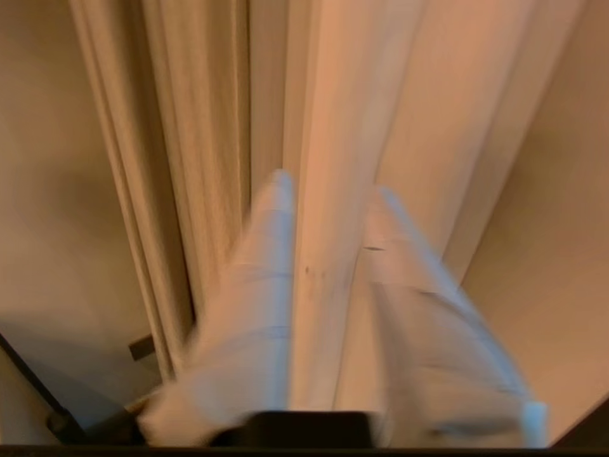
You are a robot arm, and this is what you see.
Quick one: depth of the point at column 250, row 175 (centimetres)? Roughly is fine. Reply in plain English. Roughly 46 cm from the viewpoint.
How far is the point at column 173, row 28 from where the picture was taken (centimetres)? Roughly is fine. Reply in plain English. Depth: 39 cm.
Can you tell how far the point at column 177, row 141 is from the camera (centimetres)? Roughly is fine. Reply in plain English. Roughly 51 cm.
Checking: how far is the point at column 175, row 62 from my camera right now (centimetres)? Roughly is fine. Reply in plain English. The depth is 41 cm.
